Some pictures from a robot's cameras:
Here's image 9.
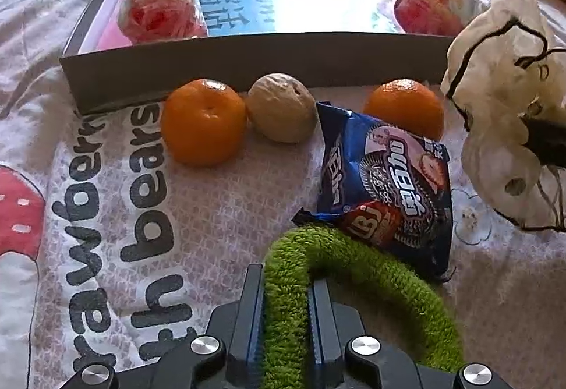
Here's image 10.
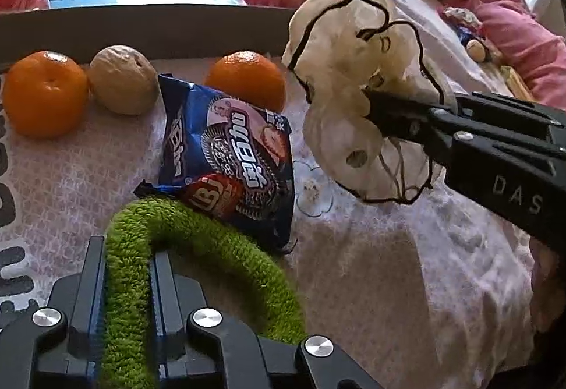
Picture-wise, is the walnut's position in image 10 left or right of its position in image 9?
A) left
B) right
A) left

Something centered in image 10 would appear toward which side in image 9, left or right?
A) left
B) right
B) right

